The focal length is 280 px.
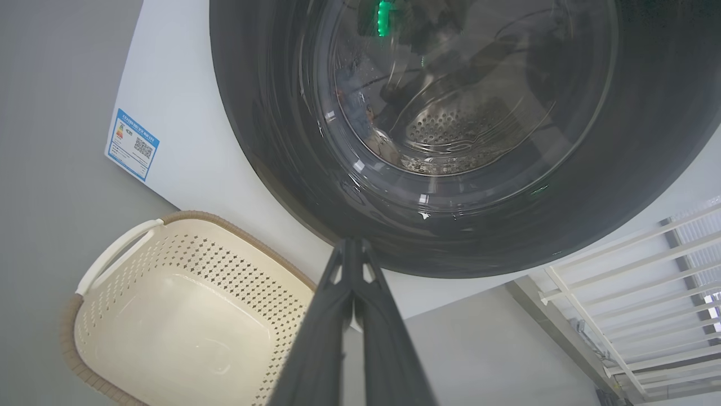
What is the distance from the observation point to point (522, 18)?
253 millimetres

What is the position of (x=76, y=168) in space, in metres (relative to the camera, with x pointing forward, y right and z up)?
(0.403, -0.441, 0.044)

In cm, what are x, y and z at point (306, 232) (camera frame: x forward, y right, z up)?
(43.2, -8.5, -5.7)

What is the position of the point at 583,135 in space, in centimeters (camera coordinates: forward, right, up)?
(27.7, 23.1, 6.4)

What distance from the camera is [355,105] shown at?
33.1 cm

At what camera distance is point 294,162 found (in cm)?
32.6

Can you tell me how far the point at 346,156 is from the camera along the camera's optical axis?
1.182ft

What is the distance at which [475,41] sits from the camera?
27.5 centimetres

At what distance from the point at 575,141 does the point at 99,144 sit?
69.0cm

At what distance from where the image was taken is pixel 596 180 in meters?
0.28

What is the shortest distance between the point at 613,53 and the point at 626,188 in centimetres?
13.3

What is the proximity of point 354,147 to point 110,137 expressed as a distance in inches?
14.80

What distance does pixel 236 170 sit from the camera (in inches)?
15.13

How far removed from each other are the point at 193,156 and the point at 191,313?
0.798 feet

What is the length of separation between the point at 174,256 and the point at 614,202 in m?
0.57

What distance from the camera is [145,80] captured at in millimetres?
328

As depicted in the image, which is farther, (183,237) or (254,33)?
(183,237)

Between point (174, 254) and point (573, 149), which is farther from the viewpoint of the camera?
point (174, 254)

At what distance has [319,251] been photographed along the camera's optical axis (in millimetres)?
452

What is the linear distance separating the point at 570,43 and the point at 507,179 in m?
0.15

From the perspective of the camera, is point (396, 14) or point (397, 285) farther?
point (397, 285)
